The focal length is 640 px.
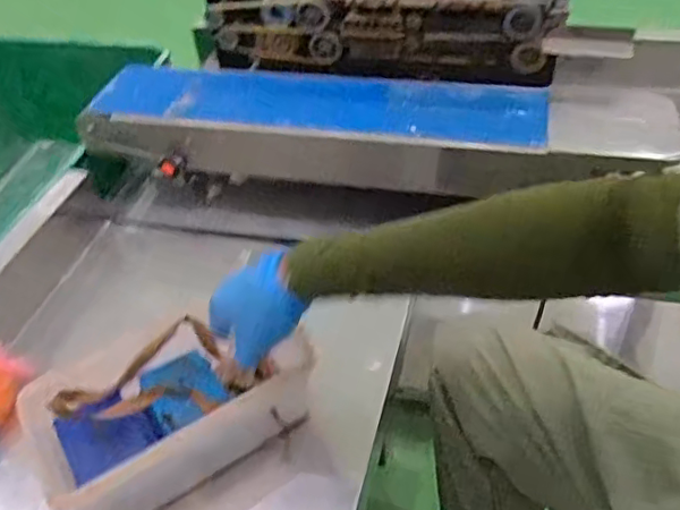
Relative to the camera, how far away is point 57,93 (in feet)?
4.114

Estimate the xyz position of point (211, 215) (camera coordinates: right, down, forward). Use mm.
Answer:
(-188, -57, 933)

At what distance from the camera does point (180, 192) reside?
952 mm

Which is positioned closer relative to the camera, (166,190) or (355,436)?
(355,436)

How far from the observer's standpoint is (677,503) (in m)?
0.544

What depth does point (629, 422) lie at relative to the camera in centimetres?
58.5

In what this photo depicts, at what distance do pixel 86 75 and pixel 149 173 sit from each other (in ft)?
1.370

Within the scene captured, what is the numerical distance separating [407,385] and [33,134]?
89.6 centimetres

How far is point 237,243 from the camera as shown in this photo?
2.976ft

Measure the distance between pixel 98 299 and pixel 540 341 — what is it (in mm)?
581

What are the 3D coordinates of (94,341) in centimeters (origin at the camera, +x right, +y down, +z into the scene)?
(-32.6, 11.5, 84.6)

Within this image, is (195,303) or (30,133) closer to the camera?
(195,303)

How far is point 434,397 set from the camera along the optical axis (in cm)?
72.0

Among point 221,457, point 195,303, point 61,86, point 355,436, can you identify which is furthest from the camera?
point 61,86

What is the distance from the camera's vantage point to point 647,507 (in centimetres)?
55.5

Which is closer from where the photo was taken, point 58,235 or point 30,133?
point 58,235

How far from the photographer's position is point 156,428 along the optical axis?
620 millimetres

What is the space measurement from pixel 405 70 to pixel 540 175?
0.281 m

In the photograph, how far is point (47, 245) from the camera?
0.906 meters

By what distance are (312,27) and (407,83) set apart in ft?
0.530

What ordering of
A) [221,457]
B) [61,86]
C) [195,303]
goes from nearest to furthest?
[221,457], [195,303], [61,86]

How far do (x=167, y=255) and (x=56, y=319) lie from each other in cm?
16.9

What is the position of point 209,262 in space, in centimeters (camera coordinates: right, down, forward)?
(-18.5, 1.0, 90.2)
